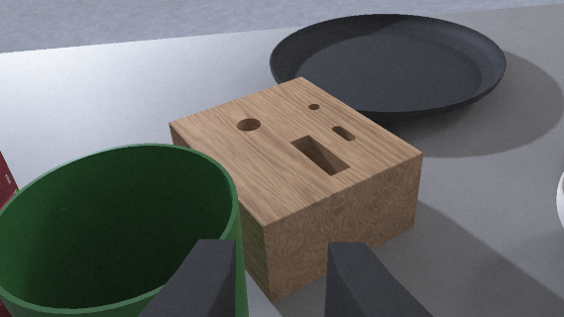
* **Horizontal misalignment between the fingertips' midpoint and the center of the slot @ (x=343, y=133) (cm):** 20.7
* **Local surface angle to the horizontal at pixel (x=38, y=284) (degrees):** 88
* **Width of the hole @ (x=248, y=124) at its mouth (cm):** 1.7
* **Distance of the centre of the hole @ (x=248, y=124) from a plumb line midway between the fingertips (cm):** 22.3
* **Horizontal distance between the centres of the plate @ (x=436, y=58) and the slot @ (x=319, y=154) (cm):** 23.9
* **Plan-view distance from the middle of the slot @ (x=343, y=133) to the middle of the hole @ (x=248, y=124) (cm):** 6.6
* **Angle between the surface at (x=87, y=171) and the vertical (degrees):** 2
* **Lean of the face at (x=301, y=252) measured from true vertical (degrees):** 0
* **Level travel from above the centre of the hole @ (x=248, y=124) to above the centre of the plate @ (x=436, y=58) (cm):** 22.4
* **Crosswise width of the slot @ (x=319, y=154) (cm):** 1.5
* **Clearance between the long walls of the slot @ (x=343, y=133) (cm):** 0.7
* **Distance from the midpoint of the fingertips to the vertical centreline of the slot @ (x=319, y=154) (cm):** 18.2
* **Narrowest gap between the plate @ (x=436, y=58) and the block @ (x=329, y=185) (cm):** 2.8
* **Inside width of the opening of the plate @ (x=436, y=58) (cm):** 22.9
